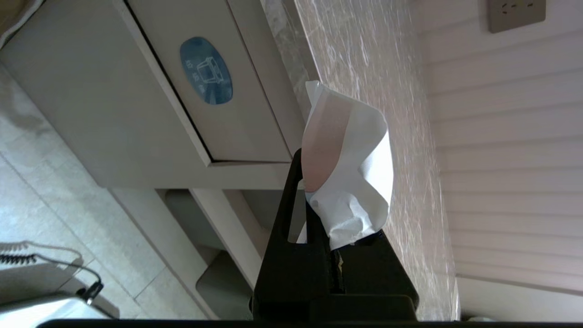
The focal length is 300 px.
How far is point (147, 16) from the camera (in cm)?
42.8
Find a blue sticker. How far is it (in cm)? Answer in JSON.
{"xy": [206, 71], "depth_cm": 42.8}
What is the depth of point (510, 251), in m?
0.899
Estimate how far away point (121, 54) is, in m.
0.487
